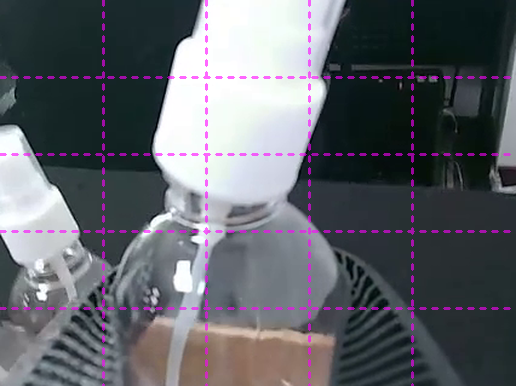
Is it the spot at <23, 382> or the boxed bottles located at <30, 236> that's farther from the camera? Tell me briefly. The boxed bottles located at <30, 236> are further away.
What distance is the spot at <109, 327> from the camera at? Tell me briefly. The spot at <109, 327> sits about 10.5 centimetres away.
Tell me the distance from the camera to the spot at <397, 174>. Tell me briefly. Approximately 148.4 centimetres.
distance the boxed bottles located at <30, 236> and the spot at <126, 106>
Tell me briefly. Somewhere around 45.7 centimetres.
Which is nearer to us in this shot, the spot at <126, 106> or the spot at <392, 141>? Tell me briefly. The spot at <126, 106> is closer.
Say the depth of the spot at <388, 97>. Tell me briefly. Roughly 137.1 centimetres from the viewpoint.
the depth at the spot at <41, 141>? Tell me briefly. Around 66.6 centimetres.
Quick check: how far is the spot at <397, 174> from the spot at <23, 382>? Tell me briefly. ~145.8 centimetres
